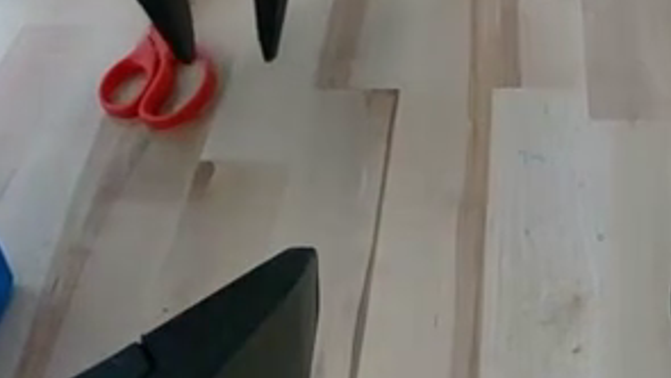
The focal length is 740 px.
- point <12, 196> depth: 35.5 cm
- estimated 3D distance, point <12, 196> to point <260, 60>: 13.0 cm
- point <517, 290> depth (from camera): 27.4 cm
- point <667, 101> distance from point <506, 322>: 13.0 cm
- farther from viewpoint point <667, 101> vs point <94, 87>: point <94, 87>
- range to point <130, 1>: 42.8 cm
